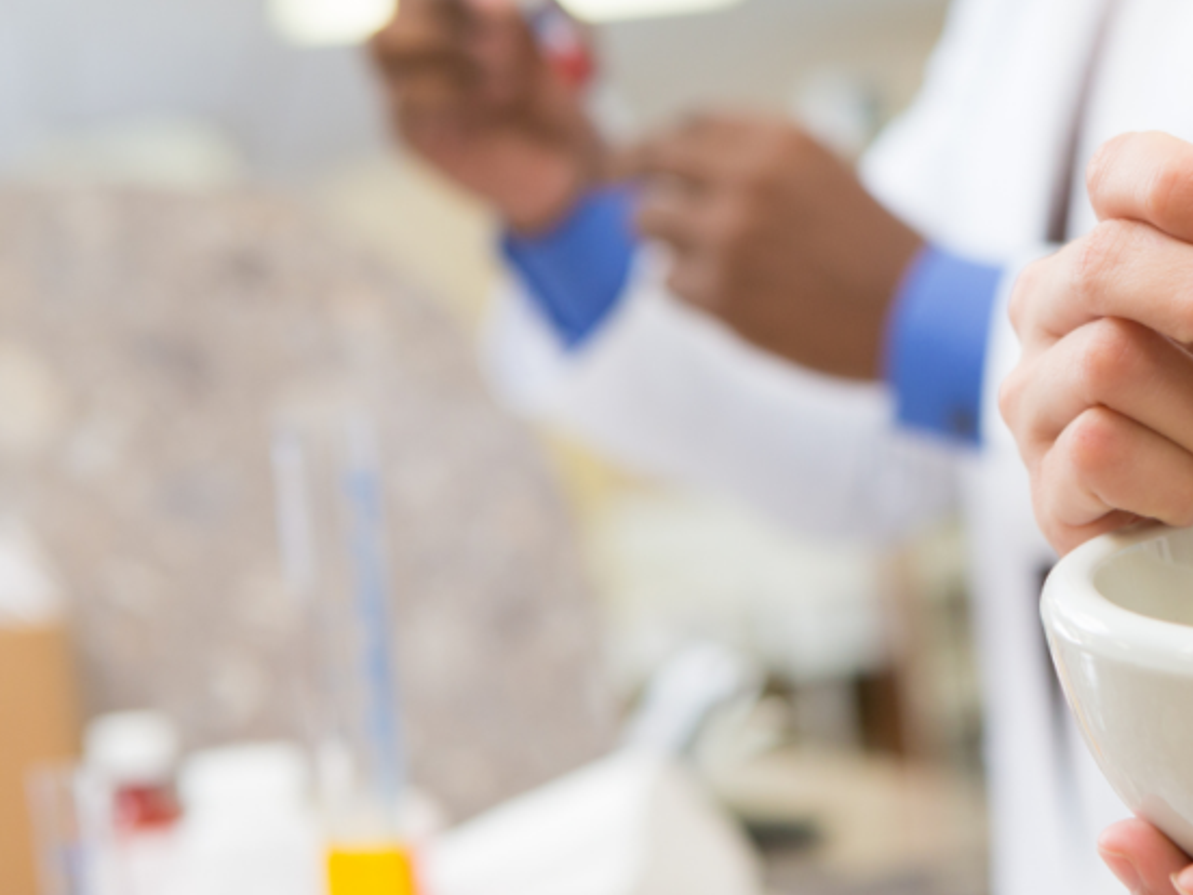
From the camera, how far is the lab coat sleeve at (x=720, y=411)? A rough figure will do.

1.03 m

